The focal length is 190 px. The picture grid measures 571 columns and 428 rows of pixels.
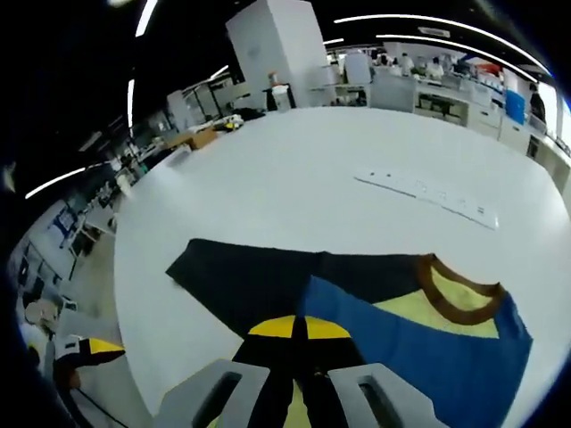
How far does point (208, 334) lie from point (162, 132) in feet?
19.557

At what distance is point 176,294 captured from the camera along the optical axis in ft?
0.848

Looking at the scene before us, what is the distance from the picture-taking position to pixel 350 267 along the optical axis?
223mm

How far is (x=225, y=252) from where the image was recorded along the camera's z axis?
0.954 feet

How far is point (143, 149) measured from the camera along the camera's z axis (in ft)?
10.578

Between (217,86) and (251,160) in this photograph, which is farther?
(217,86)

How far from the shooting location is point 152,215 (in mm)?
503

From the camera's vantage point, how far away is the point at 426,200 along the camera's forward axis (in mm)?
266

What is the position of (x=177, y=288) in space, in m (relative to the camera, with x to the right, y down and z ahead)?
(-0.203, 0.102, 0.268)

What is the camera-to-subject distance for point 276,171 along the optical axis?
443 millimetres

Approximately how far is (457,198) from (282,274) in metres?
0.332

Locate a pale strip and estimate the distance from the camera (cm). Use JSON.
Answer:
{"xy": [429, 194], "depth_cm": 27.2}

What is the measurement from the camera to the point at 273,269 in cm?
25.0

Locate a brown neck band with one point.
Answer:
(459,294)

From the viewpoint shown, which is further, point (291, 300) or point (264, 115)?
point (264, 115)

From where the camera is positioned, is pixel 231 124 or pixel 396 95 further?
pixel 396 95

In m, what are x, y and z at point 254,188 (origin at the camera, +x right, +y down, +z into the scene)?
(-0.092, -0.091, 0.413)

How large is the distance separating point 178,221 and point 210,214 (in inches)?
4.22

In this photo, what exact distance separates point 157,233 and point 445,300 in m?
0.603
